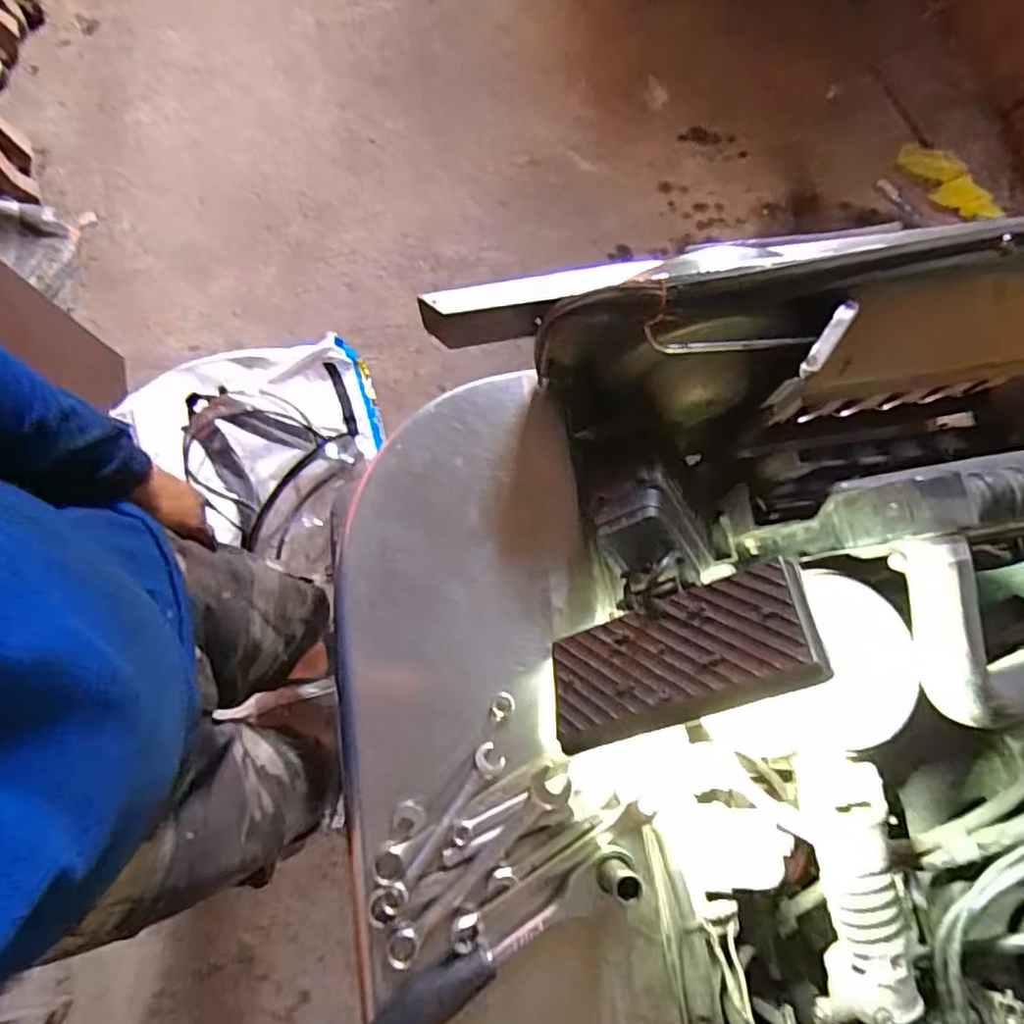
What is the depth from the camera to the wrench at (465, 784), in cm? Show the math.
Opposite edges: (515, 702), (376, 884)
Real span parallel to the image plane ~ 19.8 cm
Span in the image = sqrt((515 - 376)**2 + (884 - 702)**2) = 229 px
Focal length ~ 650 px
Depth = focal length * real span / span in the image = 650 * 19.8 / 229 = 56.2 cm
